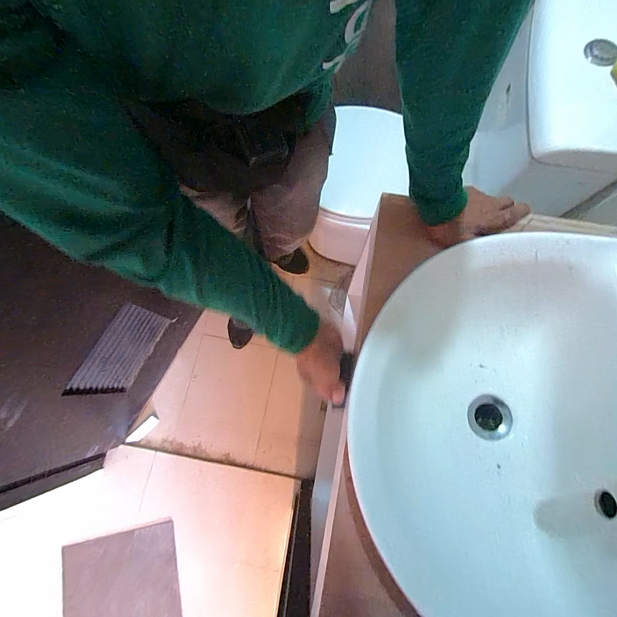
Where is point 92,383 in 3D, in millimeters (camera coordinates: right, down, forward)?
(-579, 202, 825)

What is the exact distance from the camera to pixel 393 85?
79.0cm

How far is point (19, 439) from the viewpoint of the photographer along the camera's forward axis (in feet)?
2.22

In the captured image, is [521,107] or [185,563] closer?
[521,107]

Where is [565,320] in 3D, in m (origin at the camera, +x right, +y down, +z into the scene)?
(0.347, 0.016, 0.415)

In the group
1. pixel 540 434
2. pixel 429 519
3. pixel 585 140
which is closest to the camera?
pixel 429 519

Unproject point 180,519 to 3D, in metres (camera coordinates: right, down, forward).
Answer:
(-0.428, 0.705, 1.027)

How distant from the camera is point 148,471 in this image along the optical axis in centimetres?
106.9

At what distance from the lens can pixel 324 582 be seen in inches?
14.52

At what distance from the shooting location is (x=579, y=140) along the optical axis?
1.671ft

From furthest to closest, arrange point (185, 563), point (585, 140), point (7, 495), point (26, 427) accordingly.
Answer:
point (185, 563) → point (7, 495) → point (26, 427) → point (585, 140)

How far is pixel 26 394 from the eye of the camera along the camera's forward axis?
0.62m

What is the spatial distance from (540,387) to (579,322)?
0.334ft

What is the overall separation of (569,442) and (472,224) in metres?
0.31

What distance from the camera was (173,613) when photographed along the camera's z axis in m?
0.96

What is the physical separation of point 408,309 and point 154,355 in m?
0.93

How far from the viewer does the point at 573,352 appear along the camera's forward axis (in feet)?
1.32

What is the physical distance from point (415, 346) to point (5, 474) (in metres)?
0.96

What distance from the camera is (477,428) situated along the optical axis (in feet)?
1.47

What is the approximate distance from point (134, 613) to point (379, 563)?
1.06 meters

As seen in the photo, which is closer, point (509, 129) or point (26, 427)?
point (509, 129)

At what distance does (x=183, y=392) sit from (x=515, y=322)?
107.2cm

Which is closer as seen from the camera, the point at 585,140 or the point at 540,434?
the point at 540,434
